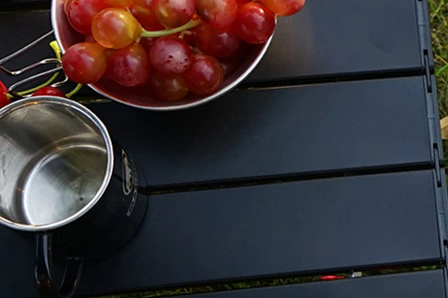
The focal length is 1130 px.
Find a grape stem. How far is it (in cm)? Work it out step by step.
Location: (171, 31)
Edge pixels: (140, 35), (200, 22)
Size in the image = √((200 - 140)² + (35 - 22)²) = 61 px
Real size ≈ 4.0 cm
Distance = focal length × real size / size in the image = 1130 × 4.0 / 61 = 74.1 cm
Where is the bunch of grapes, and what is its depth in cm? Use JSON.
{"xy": [169, 13], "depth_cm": 72.1}
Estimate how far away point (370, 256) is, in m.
0.818
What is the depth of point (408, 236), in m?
0.818
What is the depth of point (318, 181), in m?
0.823
